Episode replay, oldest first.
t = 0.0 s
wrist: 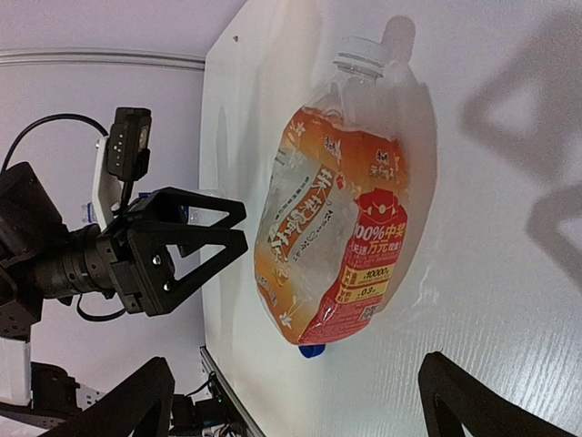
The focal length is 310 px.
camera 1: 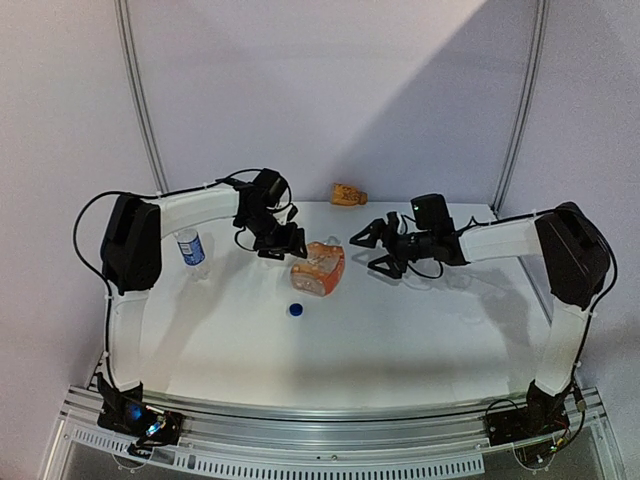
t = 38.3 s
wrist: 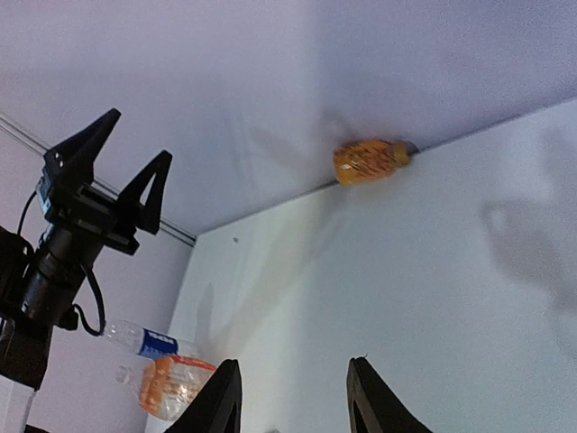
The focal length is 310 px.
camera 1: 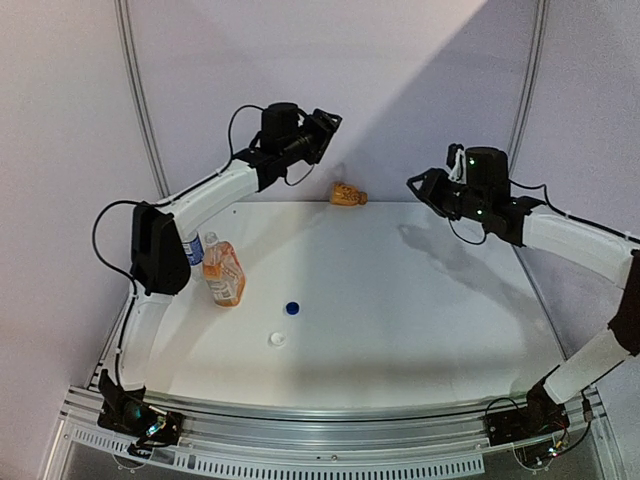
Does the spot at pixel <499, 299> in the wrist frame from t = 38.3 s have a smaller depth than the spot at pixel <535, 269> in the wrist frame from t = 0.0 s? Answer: no
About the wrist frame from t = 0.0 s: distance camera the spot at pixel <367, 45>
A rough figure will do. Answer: 20 cm
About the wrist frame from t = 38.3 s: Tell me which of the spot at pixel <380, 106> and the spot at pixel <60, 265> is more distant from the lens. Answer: the spot at pixel <380, 106>
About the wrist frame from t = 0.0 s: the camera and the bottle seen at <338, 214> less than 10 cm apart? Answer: no
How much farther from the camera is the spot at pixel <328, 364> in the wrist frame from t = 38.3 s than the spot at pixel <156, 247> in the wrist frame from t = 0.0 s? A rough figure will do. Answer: 19 cm
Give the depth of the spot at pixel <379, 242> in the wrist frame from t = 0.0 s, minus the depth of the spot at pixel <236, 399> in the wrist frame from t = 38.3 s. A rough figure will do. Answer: 8 cm
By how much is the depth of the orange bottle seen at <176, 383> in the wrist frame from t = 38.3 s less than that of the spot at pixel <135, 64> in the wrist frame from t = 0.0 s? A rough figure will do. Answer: 19 cm
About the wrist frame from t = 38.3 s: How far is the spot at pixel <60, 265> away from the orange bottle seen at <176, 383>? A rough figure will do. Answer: 32 cm
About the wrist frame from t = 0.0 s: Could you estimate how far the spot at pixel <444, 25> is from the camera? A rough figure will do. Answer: 15 cm
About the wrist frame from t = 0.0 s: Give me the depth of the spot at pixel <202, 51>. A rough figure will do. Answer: 63 cm
